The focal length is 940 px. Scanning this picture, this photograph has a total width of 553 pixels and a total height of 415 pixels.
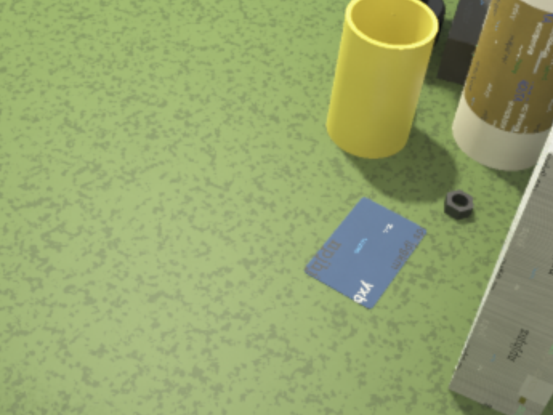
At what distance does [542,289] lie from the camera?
0.50 meters

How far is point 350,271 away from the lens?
0.65 metres

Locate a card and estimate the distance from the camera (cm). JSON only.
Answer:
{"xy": [366, 252], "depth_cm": 66.1}

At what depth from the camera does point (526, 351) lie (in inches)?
21.21

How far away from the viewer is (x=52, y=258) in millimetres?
634

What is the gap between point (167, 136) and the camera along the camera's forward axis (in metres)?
0.72

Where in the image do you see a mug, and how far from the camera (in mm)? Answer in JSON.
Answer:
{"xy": [380, 72], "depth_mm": 660}

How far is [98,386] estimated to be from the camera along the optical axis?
0.57 meters

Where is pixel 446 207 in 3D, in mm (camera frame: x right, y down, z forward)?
(124, 0, 688)

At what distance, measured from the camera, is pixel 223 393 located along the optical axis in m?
0.58

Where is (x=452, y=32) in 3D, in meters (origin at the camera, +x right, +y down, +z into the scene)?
(0.145, -0.143, 0.765)

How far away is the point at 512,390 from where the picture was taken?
56.8cm
